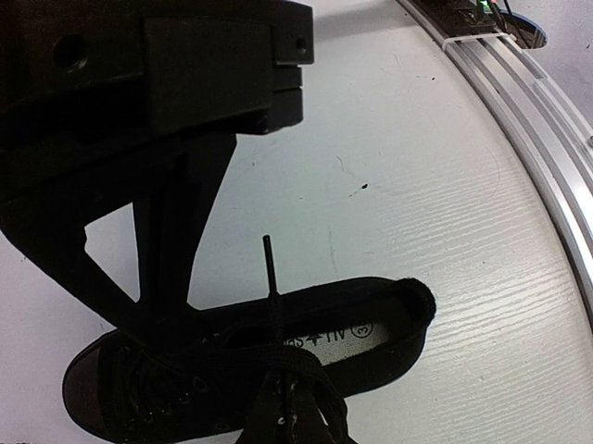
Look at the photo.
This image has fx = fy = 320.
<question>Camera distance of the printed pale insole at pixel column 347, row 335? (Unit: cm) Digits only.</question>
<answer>15.4</answer>
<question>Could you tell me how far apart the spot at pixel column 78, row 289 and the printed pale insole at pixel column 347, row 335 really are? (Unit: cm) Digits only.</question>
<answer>12.9</answer>
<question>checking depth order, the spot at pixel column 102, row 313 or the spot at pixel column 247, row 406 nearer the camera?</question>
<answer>spot at pixel column 102, row 313</answer>
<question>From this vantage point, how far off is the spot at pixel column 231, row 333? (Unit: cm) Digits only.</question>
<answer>15.2</answer>
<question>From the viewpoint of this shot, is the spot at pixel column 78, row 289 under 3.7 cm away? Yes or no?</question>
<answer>no</answer>
